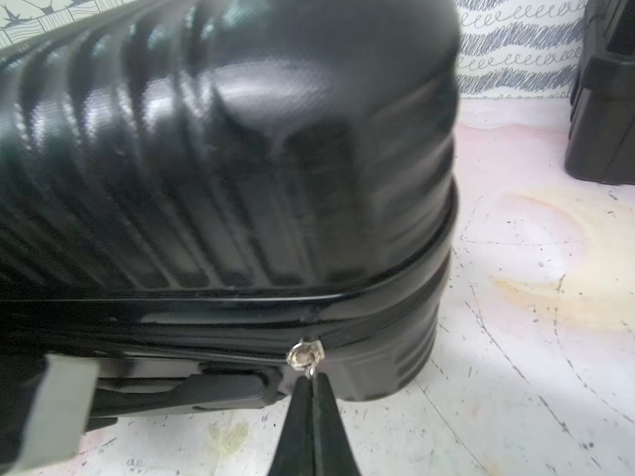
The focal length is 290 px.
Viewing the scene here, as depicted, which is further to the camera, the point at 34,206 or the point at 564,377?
the point at 564,377

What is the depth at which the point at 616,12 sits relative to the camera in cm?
22.5

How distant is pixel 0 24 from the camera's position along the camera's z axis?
0.461m

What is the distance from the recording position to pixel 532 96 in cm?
42.2

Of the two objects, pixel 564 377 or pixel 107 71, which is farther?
pixel 564 377

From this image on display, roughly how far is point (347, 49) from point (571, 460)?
0.784ft

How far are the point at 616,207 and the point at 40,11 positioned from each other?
0.898 meters

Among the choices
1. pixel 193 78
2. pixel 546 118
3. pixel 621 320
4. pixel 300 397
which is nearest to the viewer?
pixel 193 78

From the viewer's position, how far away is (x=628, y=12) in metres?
0.207

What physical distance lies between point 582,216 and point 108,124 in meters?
0.361

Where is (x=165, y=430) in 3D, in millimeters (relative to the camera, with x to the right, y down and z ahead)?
(-122, 144, 229)

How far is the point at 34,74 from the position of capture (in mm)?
71

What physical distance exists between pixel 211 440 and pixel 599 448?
24.8 cm

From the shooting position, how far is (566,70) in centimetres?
38.3

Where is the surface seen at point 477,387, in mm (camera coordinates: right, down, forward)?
(110, 96, 205)

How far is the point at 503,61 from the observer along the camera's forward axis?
0.414 m

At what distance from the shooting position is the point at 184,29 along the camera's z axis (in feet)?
0.201
